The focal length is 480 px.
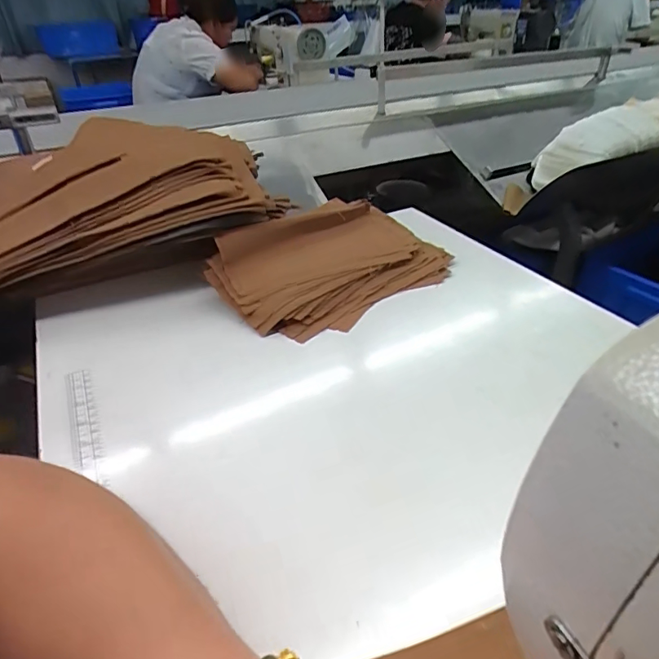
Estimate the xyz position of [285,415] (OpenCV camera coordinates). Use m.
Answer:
(-0.048, 0.095, 0.532)

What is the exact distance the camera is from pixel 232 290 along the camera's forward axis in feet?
1.675

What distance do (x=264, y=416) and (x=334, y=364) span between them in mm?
99

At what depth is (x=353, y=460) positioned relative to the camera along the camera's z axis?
573 millimetres

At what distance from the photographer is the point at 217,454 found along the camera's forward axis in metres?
0.541

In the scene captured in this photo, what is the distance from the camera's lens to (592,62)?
130.4cm

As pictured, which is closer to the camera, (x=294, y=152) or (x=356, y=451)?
(x=356, y=451)

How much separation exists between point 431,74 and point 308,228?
0.783m

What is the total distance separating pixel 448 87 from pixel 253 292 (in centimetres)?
91.7

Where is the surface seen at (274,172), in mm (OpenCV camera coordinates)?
(-104, -298, 910)

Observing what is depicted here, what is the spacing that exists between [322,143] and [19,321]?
702 millimetres

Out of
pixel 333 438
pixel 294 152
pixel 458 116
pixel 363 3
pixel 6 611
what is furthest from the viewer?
pixel 363 3

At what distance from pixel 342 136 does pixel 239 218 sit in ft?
1.920

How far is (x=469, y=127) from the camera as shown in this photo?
1.118 metres

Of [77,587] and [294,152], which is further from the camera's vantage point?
[294,152]

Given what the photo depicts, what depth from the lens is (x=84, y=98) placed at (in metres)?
2.345

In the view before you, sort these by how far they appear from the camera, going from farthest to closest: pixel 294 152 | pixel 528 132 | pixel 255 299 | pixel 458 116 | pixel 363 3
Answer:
pixel 363 3, pixel 528 132, pixel 458 116, pixel 294 152, pixel 255 299

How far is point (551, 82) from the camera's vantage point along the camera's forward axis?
49.30 inches

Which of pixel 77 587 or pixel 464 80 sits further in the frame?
pixel 464 80

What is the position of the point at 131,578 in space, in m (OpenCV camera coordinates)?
(-0.087, 0.110, 0.212)

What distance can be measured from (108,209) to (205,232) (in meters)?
0.109

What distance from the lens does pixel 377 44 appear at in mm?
1729

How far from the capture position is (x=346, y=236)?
0.582 m
